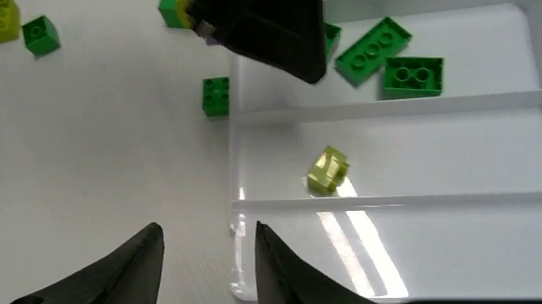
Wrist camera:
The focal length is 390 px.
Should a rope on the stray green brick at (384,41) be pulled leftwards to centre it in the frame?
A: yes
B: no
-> A
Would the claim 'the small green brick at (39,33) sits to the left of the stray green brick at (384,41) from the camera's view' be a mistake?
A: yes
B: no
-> B
